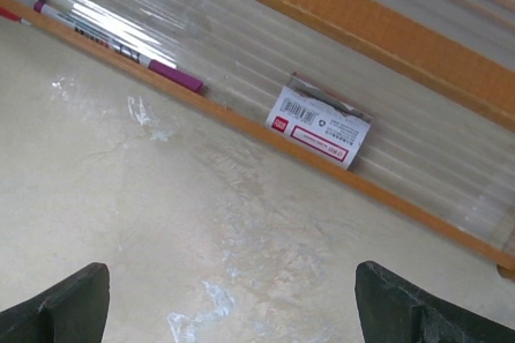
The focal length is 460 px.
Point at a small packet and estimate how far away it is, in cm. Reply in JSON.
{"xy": [320, 129], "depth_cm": 32.6}
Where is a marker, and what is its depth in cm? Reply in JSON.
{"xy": [121, 49], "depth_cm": 34.0}
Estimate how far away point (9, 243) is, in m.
0.36
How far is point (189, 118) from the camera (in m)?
0.35
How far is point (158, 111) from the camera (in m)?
0.35
